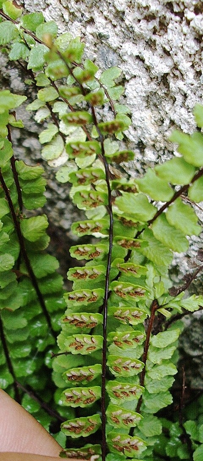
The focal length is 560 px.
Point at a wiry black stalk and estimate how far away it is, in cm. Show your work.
Pixel: (146, 347)
Endpoints: (138, 412), (154, 299)
Size in the image = √((154 − 138)² + (412 − 299)²) = 114 px
True size ≈ 2.5 cm
Distance = focal length × true size ÷ size in the image = 560 × 2.5 ÷ 114 = 12.3 cm
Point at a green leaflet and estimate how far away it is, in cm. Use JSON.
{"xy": [176, 171], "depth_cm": 9.6}
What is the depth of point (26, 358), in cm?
15.5
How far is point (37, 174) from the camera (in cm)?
13.1
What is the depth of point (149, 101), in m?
0.131
